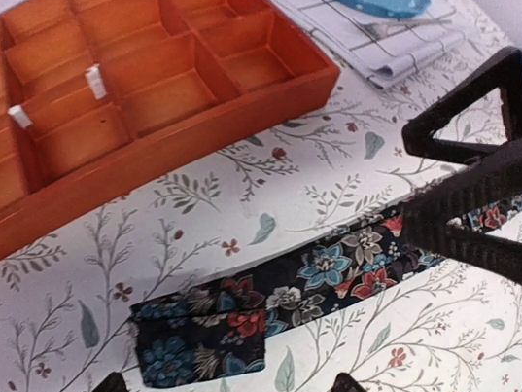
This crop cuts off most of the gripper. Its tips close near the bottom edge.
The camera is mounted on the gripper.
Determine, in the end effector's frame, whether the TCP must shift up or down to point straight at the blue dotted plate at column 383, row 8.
up
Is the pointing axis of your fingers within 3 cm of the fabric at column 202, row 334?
No.
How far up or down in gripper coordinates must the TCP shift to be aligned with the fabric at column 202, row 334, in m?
down 0.044
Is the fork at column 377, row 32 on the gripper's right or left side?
right
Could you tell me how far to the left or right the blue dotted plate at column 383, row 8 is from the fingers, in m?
right 0.189
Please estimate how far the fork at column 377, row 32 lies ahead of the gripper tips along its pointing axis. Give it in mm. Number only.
330
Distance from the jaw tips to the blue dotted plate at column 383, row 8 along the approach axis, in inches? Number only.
13.3
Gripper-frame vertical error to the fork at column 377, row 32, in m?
up 0.153
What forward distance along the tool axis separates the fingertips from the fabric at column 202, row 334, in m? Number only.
0.070
